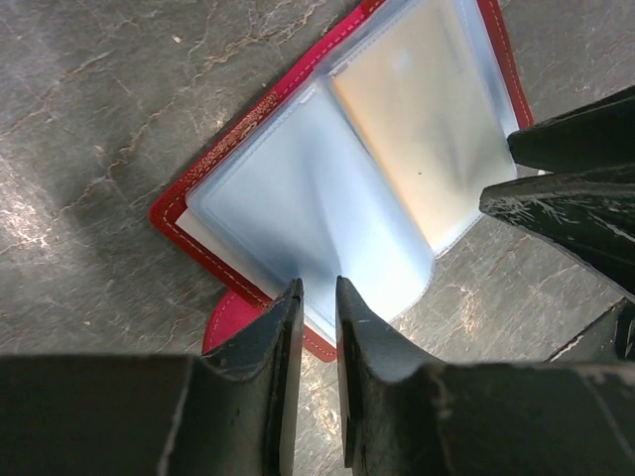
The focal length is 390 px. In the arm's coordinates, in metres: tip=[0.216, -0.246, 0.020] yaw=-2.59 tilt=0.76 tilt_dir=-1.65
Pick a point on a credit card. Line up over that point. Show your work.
Credit card: at (427, 129)
Going straight down, the gripper lands at: (313, 287)
Offset right in the picture ≈ 0.048 m
Offset up in the picture ≈ 0.059 m
Picture right, in the arm's axes = (cos(yaw), sin(yaw)) = (cos(-2.59), sin(-2.59)) = (-0.852, -0.524)
Picture up, in the arm's axes = (-sin(yaw), cos(yaw)) = (0.524, -0.852)
Move = offset right × picture right + offset up × picture up = 0.048 × (-0.852, -0.524) + 0.059 × (0.524, -0.852) = (-0.010, -0.075) m
Goal = tip + move = (0.216, -0.246) + (-0.010, -0.075) = (0.206, -0.321) m
Length of the move = √((-0.010)² + (-0.075)²) = 0.076 m
Lined up before the move (within 0.02 m)? 0.076 ≥ 0.02, so no
